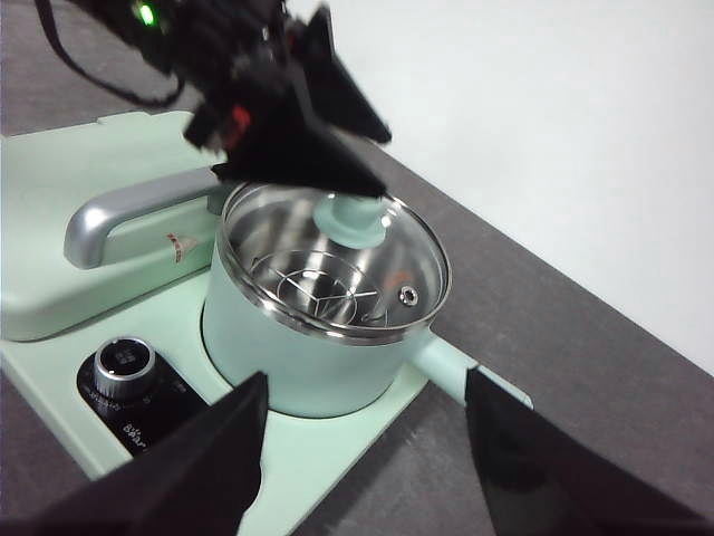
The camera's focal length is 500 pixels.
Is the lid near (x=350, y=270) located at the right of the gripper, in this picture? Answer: no
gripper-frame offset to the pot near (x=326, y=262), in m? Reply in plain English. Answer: Using the gripper's own axes, the move from the fingertips to the pot near (x=326, y=262) is 0.031 m to the left, 0.066 m down and 0.260 m forward.
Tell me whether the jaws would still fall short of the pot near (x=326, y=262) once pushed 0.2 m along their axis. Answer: yes
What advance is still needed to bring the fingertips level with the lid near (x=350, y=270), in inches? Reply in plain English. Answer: The fingertips would draw level with the lid near (x=350, y=270) after a forward move of 10.1 in.
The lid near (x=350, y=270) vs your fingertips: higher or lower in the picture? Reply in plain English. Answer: In the picture, the lid near (x=350, y=270) appears higher than the fingertips.
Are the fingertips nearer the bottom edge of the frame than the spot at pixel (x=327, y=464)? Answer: No.
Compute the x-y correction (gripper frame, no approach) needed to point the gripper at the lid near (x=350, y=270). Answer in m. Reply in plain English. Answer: In the gripper's own frame, pointing the fingers straight at the lid near (x=350, y=270) calls for a shift of 0.012 m to the left and 0.072 m down.
